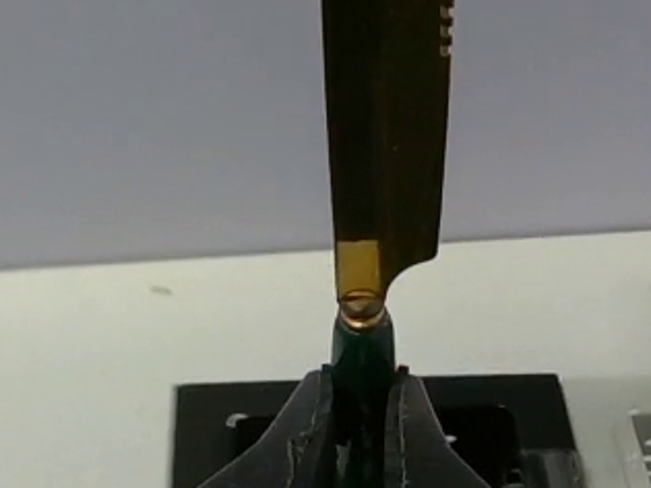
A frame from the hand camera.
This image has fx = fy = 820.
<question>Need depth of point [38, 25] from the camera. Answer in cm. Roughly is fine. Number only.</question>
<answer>30</answer>
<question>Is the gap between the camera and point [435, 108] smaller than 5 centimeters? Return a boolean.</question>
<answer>false</answer>
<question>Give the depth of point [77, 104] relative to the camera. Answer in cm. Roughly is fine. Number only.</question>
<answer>33</answer>
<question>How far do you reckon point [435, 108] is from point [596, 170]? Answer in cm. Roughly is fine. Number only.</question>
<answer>30</answer>
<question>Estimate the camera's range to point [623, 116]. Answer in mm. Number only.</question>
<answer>364</answer>
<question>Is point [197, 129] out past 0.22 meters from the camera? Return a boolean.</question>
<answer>true</answer>
